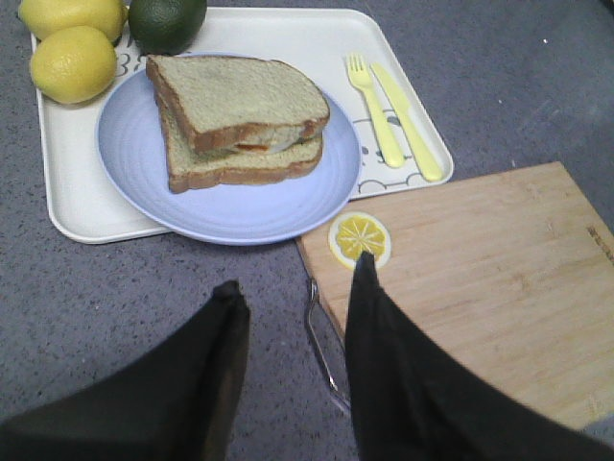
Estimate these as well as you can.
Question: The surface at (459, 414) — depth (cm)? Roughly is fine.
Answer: 7 centimeters.

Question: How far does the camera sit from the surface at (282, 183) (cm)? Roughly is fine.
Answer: 42 centimeters.

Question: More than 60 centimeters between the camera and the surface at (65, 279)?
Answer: No.

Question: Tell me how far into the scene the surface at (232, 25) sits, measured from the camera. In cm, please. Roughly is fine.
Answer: 54 centimeters.

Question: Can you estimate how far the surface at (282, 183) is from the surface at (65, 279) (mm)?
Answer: 185 millimeters.

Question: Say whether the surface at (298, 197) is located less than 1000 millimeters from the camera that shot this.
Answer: Yes.

